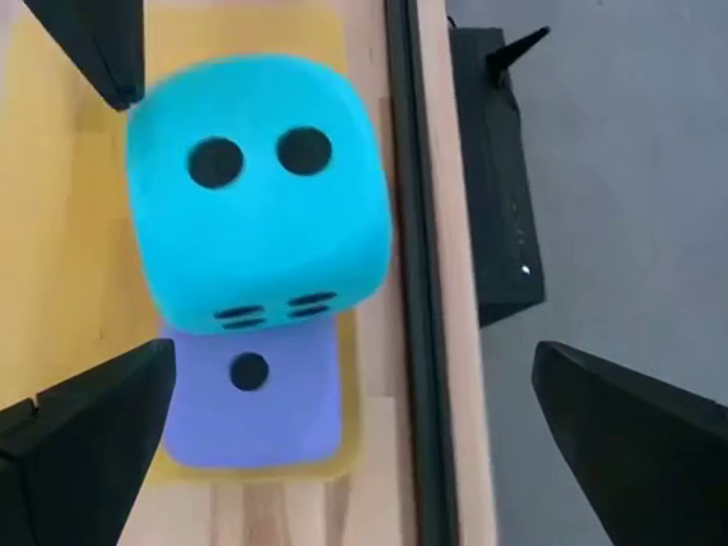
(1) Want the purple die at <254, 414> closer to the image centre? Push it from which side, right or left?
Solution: Left
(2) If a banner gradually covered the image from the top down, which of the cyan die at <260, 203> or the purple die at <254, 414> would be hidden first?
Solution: The cyan die
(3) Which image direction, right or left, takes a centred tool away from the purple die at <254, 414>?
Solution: Right
